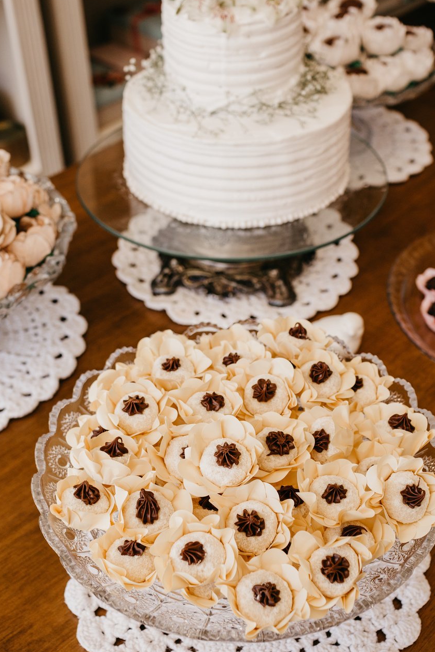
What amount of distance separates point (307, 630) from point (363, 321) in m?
0.53

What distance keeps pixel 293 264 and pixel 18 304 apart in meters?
0.42

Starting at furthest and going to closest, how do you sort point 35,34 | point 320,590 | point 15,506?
point 35,34, point 15,506, point 320,590

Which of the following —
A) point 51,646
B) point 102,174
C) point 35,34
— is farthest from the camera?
point 35,34

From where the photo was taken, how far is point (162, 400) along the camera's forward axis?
70 cm

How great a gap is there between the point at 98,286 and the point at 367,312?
1.30ft

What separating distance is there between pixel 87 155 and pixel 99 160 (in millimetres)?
22

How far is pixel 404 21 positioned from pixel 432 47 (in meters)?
0.54

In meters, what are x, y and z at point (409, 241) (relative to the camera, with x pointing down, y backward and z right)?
(-0.13, -1.20, 0.30)

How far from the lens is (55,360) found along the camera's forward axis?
100 cm

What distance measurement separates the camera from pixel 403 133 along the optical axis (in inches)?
57.6

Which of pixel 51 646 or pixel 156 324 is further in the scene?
pixel 156 324

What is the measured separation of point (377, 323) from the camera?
1.05 metres

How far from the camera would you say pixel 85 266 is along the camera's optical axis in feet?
3.87

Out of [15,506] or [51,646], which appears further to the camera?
[15,506]

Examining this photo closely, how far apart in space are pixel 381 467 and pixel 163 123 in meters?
0.54

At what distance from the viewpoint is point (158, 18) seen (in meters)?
2.00

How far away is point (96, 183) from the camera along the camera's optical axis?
120 centimetres

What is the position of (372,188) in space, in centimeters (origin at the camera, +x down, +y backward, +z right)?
(-21, -115, 24)

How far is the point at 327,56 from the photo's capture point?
1.30m

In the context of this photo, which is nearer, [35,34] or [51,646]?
[51,646]

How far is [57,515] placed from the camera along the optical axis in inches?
25.4

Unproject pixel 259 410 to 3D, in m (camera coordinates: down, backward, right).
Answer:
(0.08, -0.69, 0.04)
